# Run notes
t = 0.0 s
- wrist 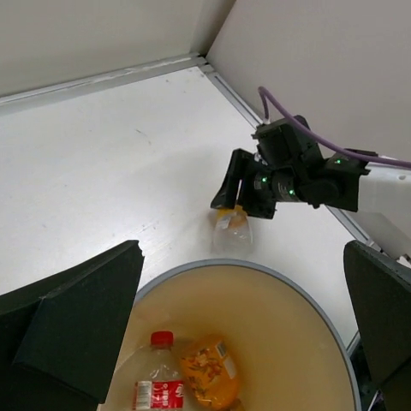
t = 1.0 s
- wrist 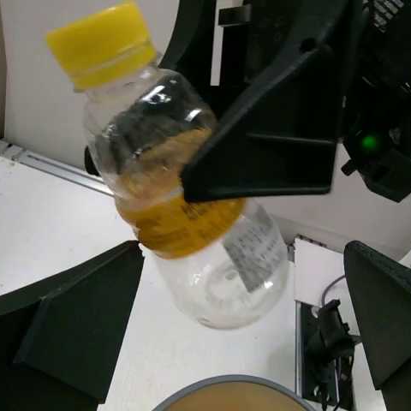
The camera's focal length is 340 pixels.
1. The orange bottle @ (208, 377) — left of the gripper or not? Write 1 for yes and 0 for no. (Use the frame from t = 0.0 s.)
1
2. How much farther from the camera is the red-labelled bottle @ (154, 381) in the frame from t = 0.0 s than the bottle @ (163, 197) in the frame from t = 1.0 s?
28.9 centimeters
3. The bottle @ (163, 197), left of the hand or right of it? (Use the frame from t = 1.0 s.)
Left
